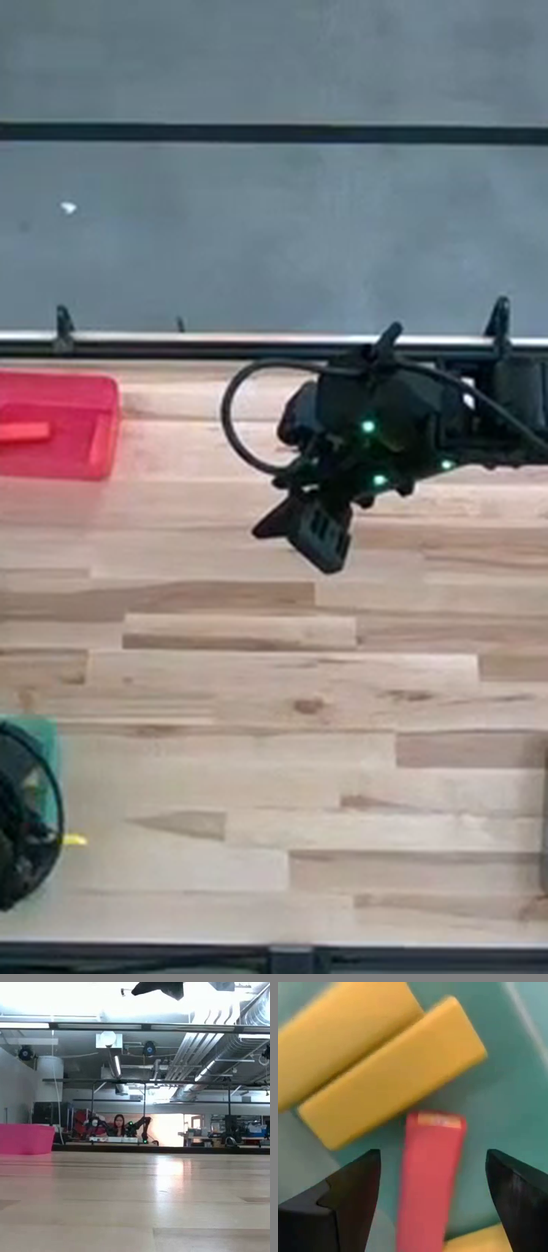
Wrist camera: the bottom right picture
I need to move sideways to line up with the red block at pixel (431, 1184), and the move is 0.2 cm to the left.
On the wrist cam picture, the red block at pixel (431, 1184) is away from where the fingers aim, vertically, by 1.0 cm down.
